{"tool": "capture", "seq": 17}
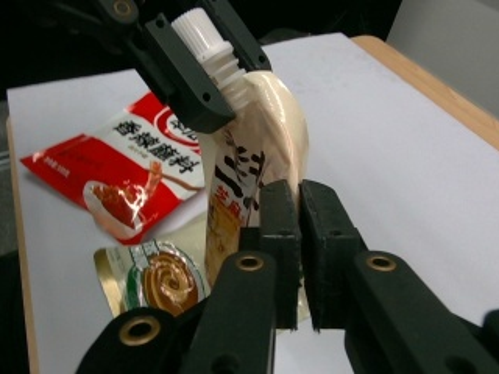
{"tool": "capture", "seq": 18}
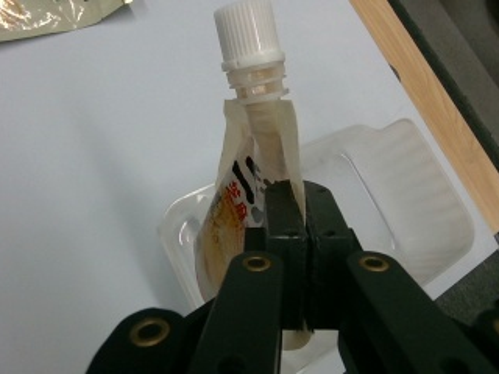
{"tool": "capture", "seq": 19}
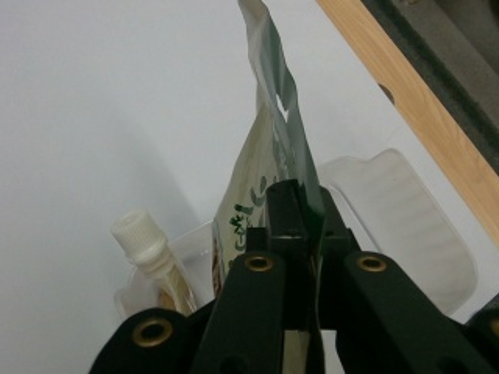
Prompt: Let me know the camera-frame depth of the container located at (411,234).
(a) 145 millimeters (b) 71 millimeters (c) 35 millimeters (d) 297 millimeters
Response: d

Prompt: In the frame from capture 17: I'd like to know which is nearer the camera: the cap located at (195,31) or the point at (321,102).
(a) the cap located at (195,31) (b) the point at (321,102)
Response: a

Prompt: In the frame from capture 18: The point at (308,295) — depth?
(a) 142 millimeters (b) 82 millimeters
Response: b

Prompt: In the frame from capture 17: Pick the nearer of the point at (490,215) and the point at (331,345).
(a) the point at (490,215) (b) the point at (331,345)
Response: b

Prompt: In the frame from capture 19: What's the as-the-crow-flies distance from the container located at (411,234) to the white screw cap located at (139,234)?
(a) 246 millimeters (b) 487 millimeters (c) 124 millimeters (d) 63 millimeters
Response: a

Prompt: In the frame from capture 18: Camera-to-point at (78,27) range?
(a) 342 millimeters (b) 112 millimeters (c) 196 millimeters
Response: a

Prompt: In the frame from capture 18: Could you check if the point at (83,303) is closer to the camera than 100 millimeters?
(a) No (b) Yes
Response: a

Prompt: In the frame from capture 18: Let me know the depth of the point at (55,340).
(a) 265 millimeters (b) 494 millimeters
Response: a

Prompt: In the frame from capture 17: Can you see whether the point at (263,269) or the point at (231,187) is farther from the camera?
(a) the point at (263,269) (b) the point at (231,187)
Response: b

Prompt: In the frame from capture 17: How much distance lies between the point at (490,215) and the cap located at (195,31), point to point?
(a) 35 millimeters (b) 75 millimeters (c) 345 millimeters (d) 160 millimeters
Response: c

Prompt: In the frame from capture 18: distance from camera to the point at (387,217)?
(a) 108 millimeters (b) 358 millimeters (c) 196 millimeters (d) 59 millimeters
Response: b

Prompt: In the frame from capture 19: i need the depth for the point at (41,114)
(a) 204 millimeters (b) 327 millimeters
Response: b

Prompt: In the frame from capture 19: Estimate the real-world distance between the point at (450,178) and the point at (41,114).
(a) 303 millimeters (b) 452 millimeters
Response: b

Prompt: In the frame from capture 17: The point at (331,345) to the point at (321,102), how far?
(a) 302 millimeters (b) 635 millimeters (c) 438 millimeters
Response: a

